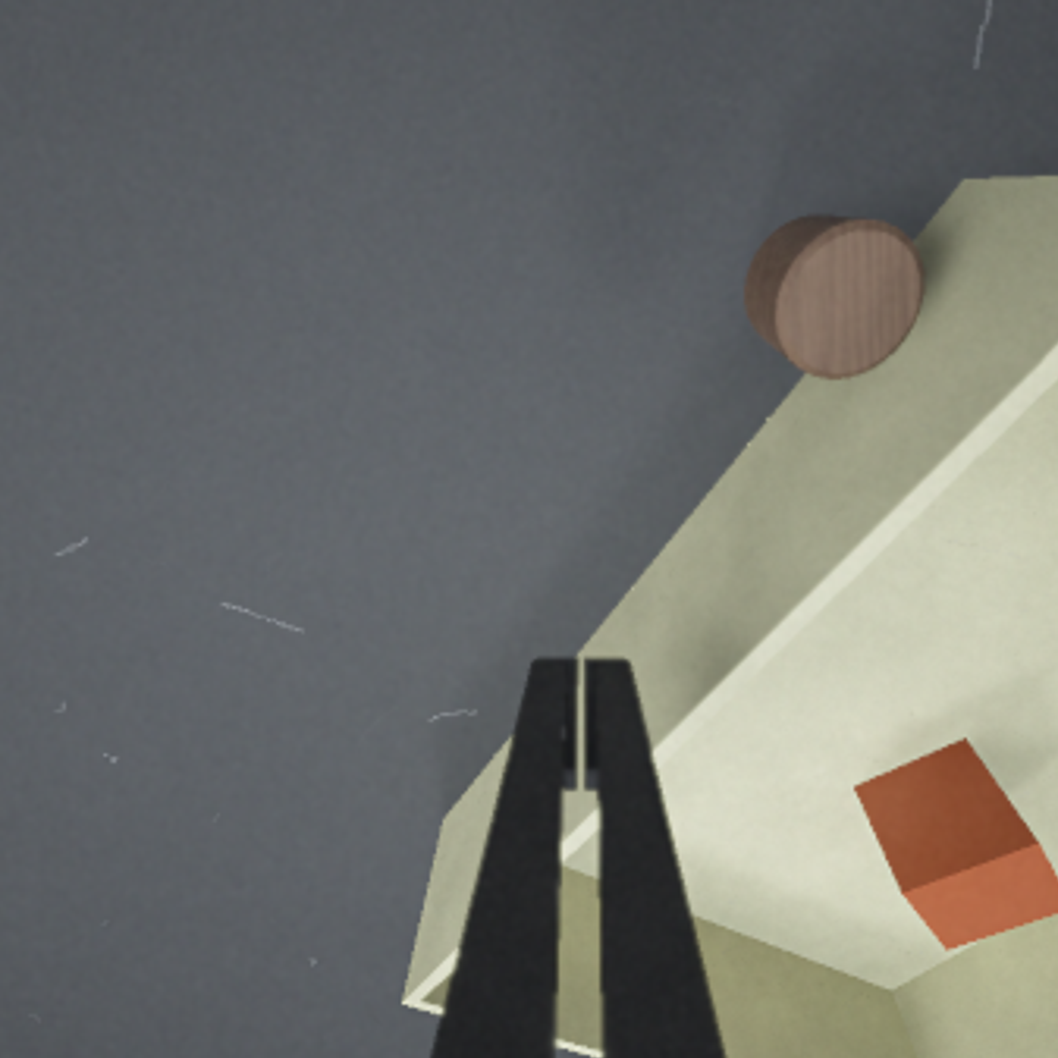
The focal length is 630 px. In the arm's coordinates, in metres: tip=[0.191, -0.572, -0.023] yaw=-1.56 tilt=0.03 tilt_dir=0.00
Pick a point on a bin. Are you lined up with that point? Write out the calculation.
Bin: pixel (1047, 638)
Going straight down, the gripper lands at: (582, 512)
Gap right in the picture ≈ 0.136 m
Gap up in the picture ≈ -0.037 m
Picture right, in the arm's axes = (cos(yaw), sin(yaw)) = (cos(-1.56), sin(-1.56)) = (0.011, -1.000)
Picture up, in the arm's axes = (-sin(yaw), cos(yaw)) = (1.000, 0.011)
Move = gap right * picture right + gap up * picture up = 0.136 * (0.011, -1.000) + (-0.037) * (1.000, 0.011) = (-0.036, -0.136) m
Target = tip + move = (0.191, -0.572) + (-0.036, -0.136) = (0.155, -0.708) m
Distance to move = sqrt((-0.036)^2 + (-0.136)^2) = 0.141 m
Lined up (within 0.02 m)? 0.141 >= 0.02, so no
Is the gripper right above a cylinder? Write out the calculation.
Cylinder: pixel (836, 293)
Going straight down, the gripper lands at: (582, 512)
Gap right in the picture ≈ 0.044 m
Gap up in the picture ≈ 0.056 m
Picture right, in the arm's axes = (cos(yaw), sin(yaw)) = (cos(-1.56), sin(-1.56)) = (0.011, -1.000)
Picture up, in the arm's axes = (-sin(yaw), cos(yaw)) = (1.000, 0.011)
Move = gap right * picture right + gap up * picture up = 0.044 * (0.011, -1.000) + 0.056 * (1.000, 0.011) = (0.056, -0.043) m
Target = tip + move = (0.191, -0.572) + (0.056, -0.043) = (0.247, -0.615) m
Distance to move = sqrt(0.056^2 + (-0.043)^2) = 0.071 m
Lined up (within 0.02 m)? 0.071 >= 0.02, so no
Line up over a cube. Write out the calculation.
Cube: pixel (959, 846)
Going straight down, the gripper lands at: (582, 512)
Gap right in the picture ≈ 0.110 m
Gap up in the picture ≈ -0.089 m
Picture right, in the arm's axes = (cos(yaw), sin(yaw)) = (cos(-1.56), sin(-1.56)) = (0.011, -1.000)
Picture up, in the arm's axes = (-sin(yaw), cos(yaw)) = (1.000, 0.011)
Move = gap right * picture right + gap up * picture up = 0.110 * (0.011, -1.000) + (-0.089) * (1.000, 0.011) = (-0.088, -0.111) m
Target = tip + move = (0.191, -0.572) + (-0.088, -0.111) = (0.103, -0.683) m
Distance to move = sqrt((-0.088)^2 + (-0.111)^2) = 0.142 m
Lined up already (within 0.02 m)? 0.142 >= 0.02, so no
